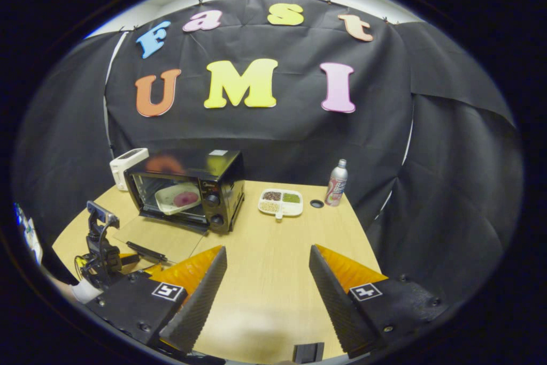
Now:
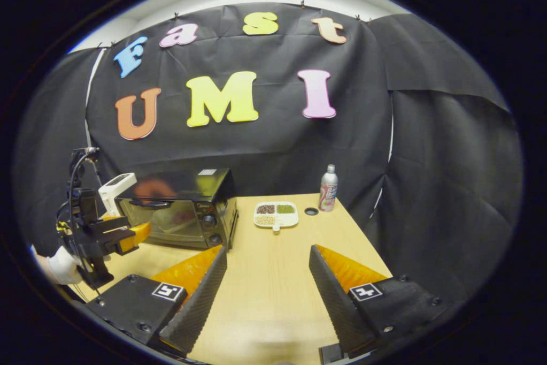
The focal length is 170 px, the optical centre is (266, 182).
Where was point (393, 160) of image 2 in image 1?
[406, 164]
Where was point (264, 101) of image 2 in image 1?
[284, 90]
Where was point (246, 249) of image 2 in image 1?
[246, 234]
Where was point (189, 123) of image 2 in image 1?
[206, 104]
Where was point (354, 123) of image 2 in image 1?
[372, 122]
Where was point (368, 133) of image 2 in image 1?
[384, 133]
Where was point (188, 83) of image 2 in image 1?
[209, 66]
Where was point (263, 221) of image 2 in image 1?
[267, 208]
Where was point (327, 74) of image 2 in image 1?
[350, 69]
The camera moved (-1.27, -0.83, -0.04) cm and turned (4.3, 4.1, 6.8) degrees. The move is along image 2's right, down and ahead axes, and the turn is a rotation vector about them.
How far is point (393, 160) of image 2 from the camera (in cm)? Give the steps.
Same point in image 1: (406, 164)
Lens distortion: too large to triangulate
Depth by eye ≈ 71.3 cm
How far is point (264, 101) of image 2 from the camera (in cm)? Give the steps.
Same point in image 1: (284, 90)
Lens distortion: too large to triangulate
Depth by eye ≈ 69.6 cm
